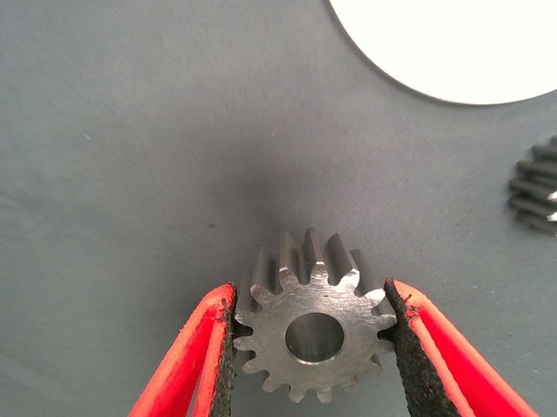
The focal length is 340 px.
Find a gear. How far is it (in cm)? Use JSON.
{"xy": [314, 306], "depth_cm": 7.9}
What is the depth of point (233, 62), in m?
0.129
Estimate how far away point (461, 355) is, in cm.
6.7
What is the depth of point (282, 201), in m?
0.144
